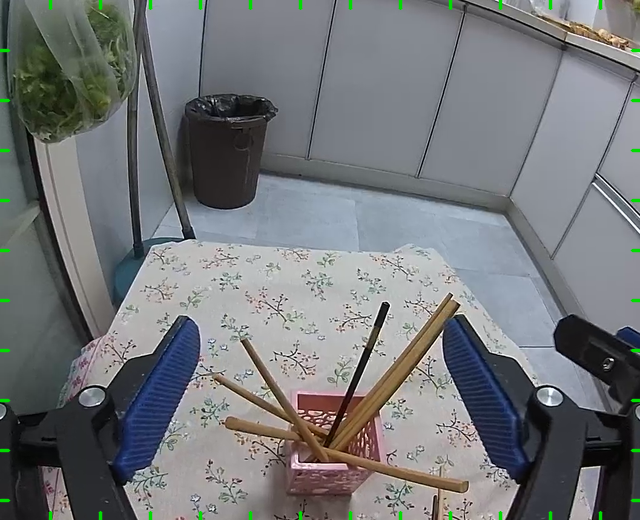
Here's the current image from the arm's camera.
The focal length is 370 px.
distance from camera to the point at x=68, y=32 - 149 mm
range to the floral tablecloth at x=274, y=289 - 533 mm
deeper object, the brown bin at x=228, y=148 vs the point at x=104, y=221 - The brown bin at x=228, y=148
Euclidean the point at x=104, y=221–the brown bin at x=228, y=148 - 442 mm
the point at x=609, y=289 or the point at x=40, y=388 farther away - The point at x=609, y=289
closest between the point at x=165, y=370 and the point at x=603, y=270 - The point at x=165, y=370
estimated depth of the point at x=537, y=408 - 72 mm
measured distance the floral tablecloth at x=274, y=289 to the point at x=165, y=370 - 442 mm
